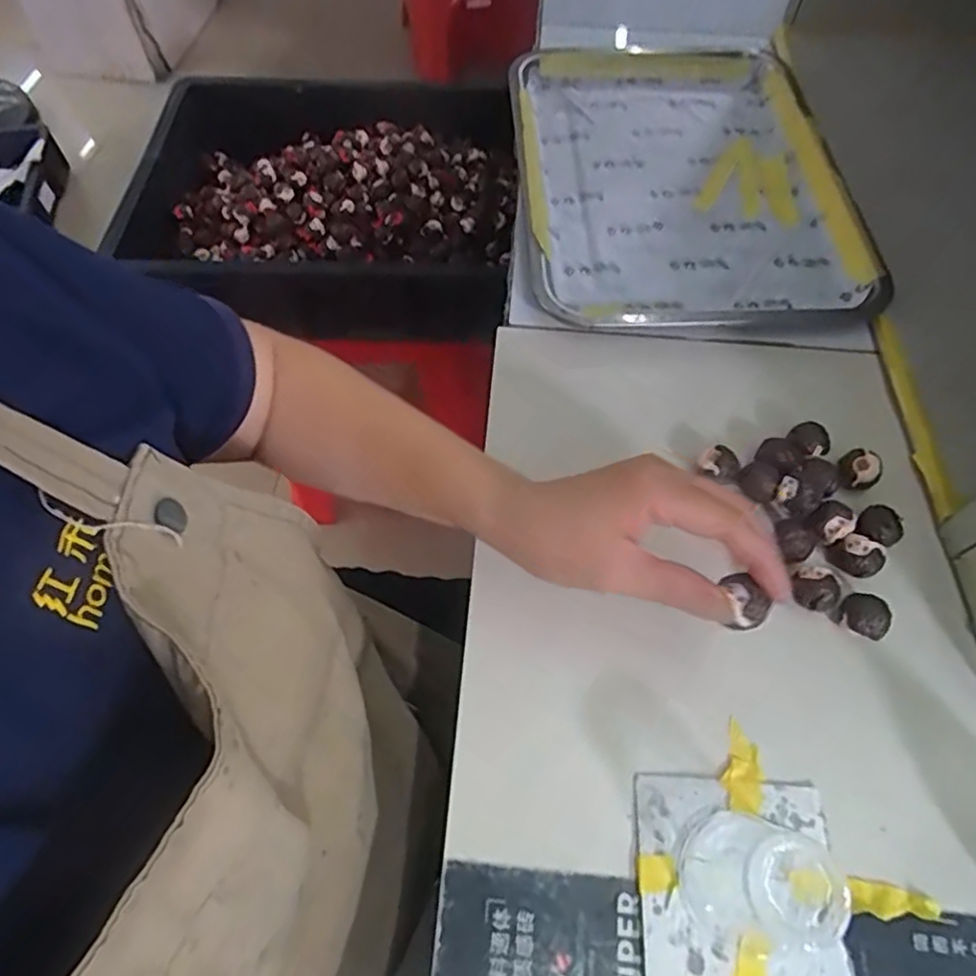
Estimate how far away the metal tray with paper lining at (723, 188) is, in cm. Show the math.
Edges: (529, 267), (885, 267)
Actual size: about 30.2 cm
Size in pixels = 885 - 529 = 356 px
Focal length: about 650 px
Depth = focal length * actual size / size in pixels = 650 * 30.2 / 356 = 55.1 cm
